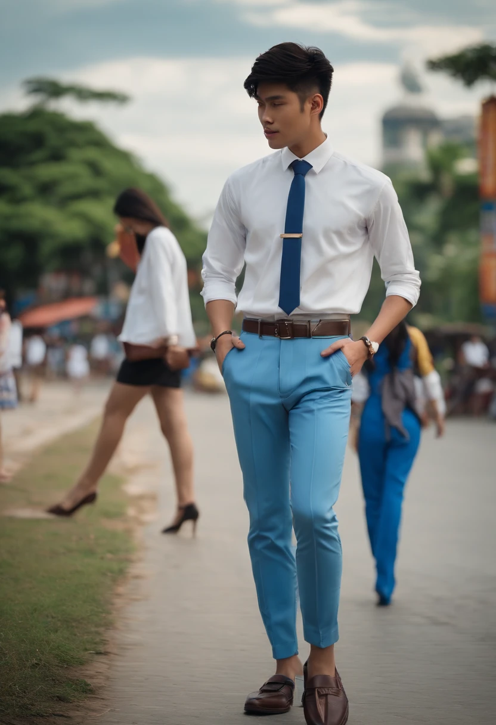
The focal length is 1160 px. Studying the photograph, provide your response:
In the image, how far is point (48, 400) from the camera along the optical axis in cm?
2767

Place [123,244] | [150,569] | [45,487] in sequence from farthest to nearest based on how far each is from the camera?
[45,487] → [123,244] → [150,569]

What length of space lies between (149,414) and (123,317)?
48.3 feet

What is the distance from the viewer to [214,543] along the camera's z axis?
7188 millimetres

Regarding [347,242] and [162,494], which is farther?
[162,494]

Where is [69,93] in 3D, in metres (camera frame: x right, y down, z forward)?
(-8.05, -12.11, 52.12)

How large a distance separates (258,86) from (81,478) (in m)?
3.86

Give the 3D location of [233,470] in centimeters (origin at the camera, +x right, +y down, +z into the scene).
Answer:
(-15, 112, 1198)

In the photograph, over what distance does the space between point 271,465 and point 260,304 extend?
1.77 ft

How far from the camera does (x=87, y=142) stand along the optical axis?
49844 millimetres

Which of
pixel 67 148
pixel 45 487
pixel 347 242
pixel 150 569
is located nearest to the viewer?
pixel 347 242

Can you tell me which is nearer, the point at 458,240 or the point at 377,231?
the point at 377,231

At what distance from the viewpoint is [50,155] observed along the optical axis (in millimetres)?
48438

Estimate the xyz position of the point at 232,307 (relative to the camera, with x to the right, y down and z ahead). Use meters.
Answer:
(-0.06, -0.19, 4.11)

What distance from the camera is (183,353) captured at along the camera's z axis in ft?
22.7

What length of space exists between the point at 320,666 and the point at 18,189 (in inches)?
1714

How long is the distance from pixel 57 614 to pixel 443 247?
4531 cm

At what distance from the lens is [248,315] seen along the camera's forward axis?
3922mm

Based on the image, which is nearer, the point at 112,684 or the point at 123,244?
the point at 112,684

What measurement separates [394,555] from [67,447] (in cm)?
764

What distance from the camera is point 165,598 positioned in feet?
18.3

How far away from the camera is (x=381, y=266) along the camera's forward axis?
13.0 feet

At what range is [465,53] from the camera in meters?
21.2
